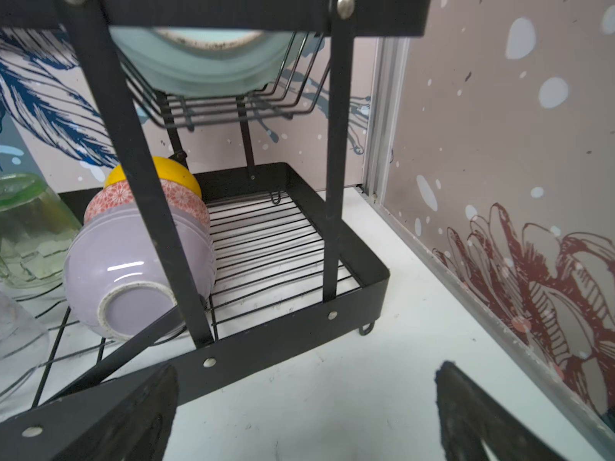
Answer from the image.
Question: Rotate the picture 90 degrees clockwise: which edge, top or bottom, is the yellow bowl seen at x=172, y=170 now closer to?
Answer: top

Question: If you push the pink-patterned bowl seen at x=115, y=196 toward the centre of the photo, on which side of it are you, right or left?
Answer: left

